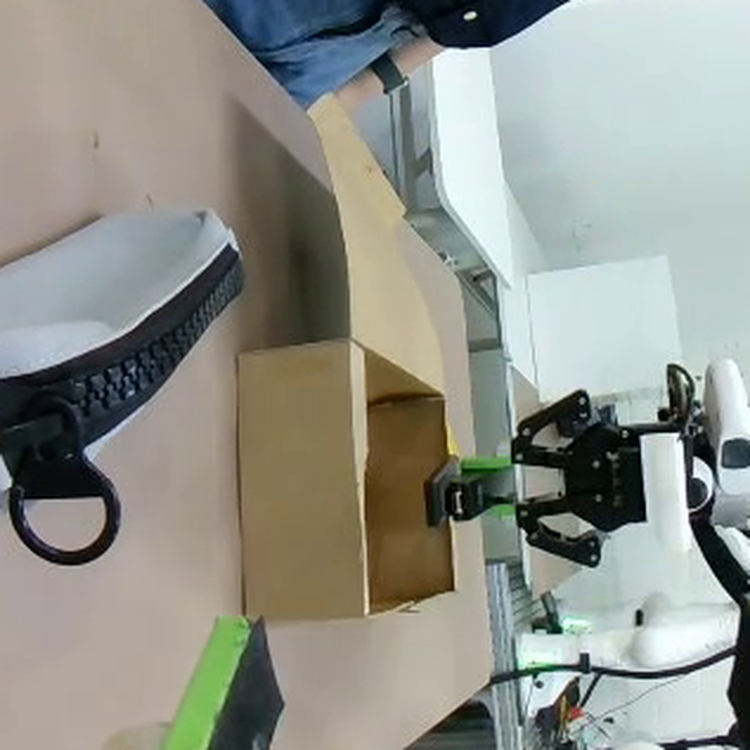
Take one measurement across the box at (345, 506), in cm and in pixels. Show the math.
Real size ≈ 17.7 cm
Opposite edges: (337, 342), (352, 616)
Apparent size = √((352 - 337)² + (616 - 342)²) = 274 px
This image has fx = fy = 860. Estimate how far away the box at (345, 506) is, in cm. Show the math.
Distance from the camera = focal length · real size / apparent size = 860 · 17.7 / 274 = 55.6 cm
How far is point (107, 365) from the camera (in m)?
0.29
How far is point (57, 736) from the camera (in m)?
0.34
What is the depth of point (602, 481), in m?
0.60
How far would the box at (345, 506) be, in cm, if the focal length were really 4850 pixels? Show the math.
Distance from the camera = focal length · real size / apparent size = 4850 · 17.7 / 274 = 313.3 cm
